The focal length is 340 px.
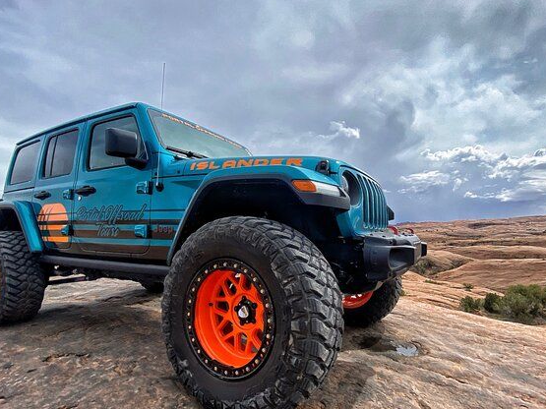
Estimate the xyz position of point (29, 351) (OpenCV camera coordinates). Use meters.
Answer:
(-2.01, 1.22, 2.93)

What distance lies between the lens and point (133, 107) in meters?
3.30

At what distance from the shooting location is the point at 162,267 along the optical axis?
2795 millimetres

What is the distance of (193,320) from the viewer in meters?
2.11

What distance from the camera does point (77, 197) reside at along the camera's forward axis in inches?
144

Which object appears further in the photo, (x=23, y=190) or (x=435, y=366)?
(x=23, y=190)

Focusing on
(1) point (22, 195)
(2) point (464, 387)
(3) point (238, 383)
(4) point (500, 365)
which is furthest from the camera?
(1) point (22, 195)

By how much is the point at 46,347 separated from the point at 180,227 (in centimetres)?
171

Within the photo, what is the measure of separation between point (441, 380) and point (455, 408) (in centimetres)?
39

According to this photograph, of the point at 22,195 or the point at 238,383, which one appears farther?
the point at 22,195

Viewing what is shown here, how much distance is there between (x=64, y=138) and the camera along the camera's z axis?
411 centimetres

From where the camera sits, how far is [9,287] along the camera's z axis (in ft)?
12.0

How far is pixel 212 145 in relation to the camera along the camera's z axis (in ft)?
12.4

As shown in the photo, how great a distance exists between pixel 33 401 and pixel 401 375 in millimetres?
2406

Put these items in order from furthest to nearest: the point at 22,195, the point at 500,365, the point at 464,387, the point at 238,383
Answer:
the point at 22,195, the point at 500,365, the point at 464,387, the point at 238,383

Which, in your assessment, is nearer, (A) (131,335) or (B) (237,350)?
(B) (237,350)

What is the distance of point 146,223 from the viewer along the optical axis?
2974 millimetres

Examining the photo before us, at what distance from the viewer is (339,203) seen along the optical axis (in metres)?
2.10

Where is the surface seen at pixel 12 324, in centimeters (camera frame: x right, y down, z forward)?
(-276, 128, 377)

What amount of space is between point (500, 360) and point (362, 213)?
2036mm

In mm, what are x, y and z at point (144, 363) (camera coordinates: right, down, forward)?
(-936, 1159, 2539)

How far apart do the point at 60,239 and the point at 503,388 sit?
4349mm

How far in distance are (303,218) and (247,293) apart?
0.73 meters
